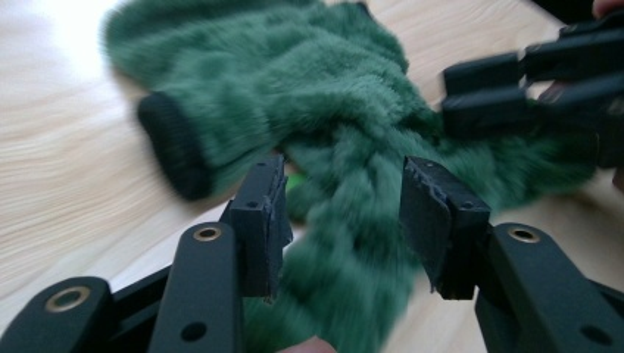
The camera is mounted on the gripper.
- the dark cuff distance from lens: 132 millimeters
- approx. length of the dark cuff: 49 millimeters
